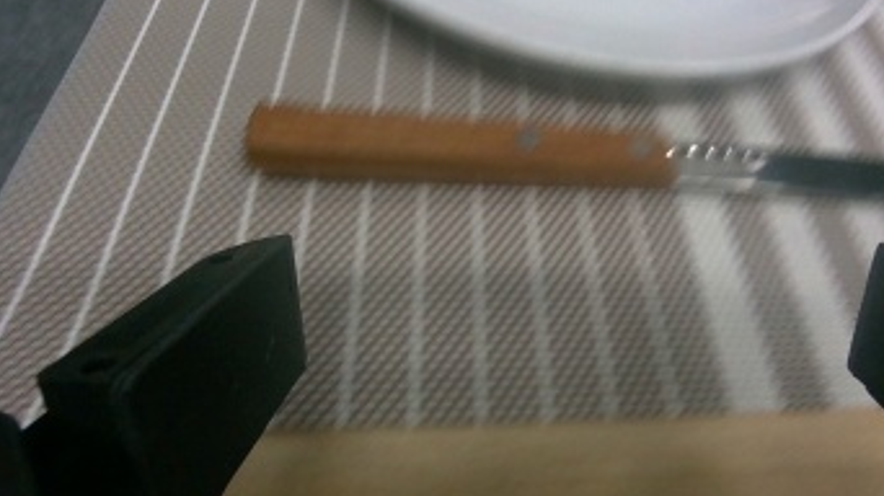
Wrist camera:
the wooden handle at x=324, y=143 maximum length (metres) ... 0.096
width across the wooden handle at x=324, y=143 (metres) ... 0.014
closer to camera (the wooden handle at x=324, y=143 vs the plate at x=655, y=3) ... wooden handle
